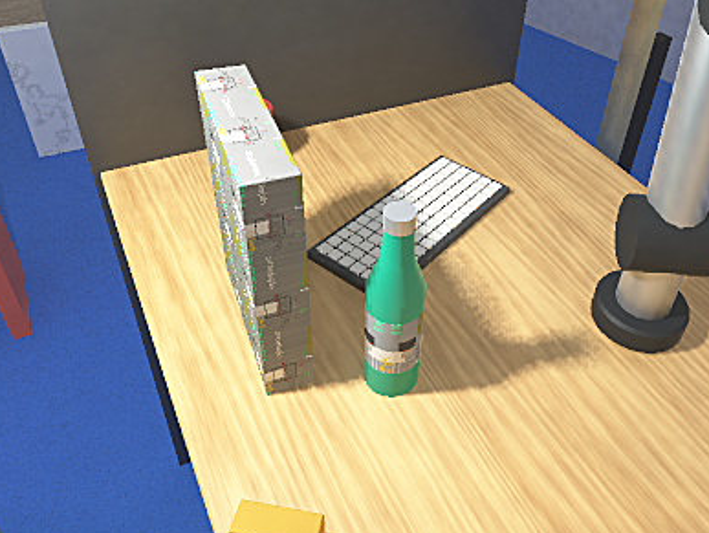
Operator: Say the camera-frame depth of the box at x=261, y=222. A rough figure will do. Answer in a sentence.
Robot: It's roughly 57 cm from the lens.
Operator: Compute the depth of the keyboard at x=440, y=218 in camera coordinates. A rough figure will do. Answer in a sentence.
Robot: Its depth is about 91 cm.
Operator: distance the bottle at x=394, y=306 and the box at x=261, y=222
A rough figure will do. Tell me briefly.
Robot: 15 cm
